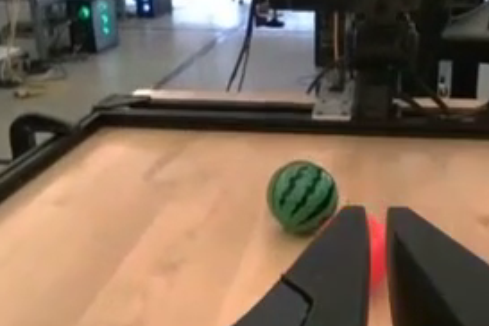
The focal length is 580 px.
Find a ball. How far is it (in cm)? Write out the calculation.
Position in the image: (300, 190)
Edge pixels: (302, 162), (302, 233)
Apparent span = 233 − 162 = 71 px
True span ≈ 6.2 cm
Distance from the camera = focal length × true span / apparent span = 580 × 6.2 / 71 = 50.6 cm
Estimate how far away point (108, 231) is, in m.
0.519
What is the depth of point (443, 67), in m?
1.162
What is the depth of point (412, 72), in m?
0.737
